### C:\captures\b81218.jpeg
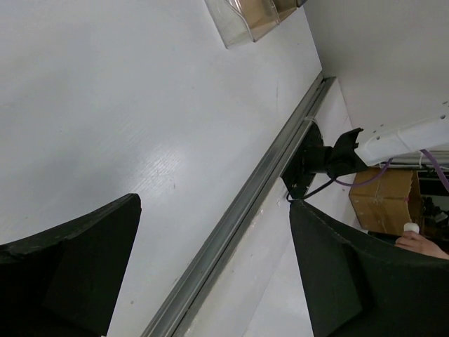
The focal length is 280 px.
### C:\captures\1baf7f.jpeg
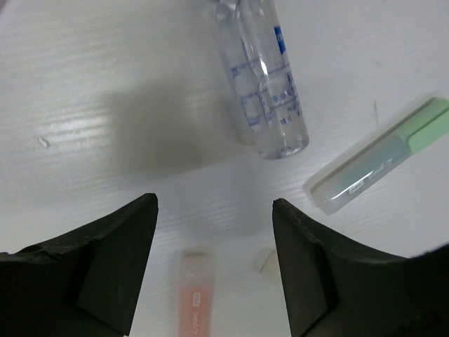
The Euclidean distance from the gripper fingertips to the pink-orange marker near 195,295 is 95 millimeters.
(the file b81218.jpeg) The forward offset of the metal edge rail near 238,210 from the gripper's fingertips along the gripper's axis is 180 millimeters.
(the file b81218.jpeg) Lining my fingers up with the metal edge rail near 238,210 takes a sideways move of 30 millimeters to the right.
